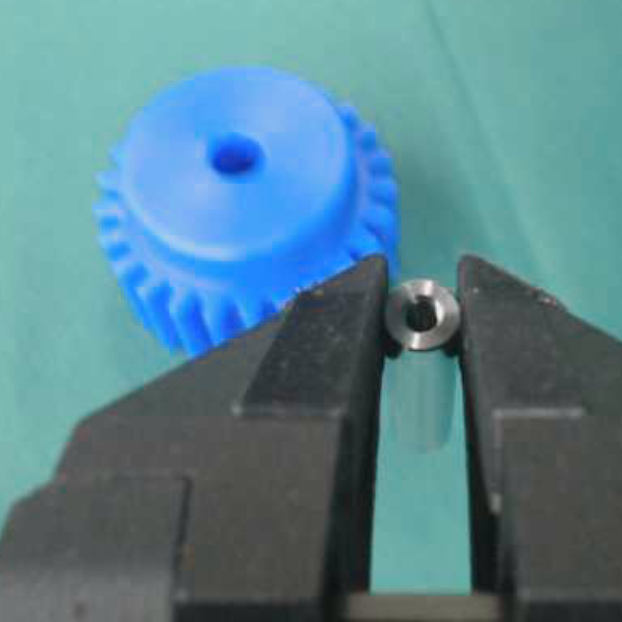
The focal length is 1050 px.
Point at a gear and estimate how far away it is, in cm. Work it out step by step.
Location: (250, 186)
Edges: (106, 254), (377, 137)
Size in pixels = sqrt((377 - 106)^2 + (254 - 137)^2) = 295 px
Physical size: about 7.9 cm
Depth = focal length * physical size / size in pixels = 1050 * 7.9 / 295 = 28.1 cm
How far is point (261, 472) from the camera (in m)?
0.085
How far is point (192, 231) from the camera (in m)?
0.256
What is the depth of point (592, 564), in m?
0.080
